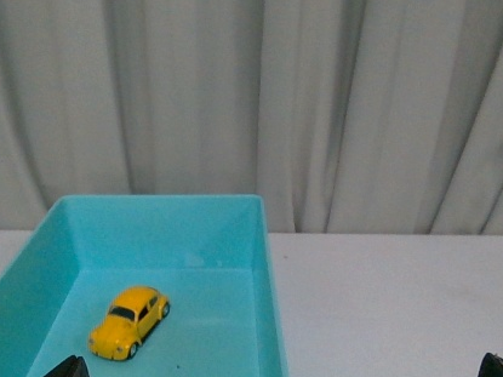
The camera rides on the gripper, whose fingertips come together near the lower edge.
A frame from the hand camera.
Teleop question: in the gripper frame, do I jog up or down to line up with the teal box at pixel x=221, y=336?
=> down
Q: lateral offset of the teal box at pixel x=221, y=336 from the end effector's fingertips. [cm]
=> left by 2.0cm
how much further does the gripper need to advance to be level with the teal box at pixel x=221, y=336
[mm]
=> 316mm
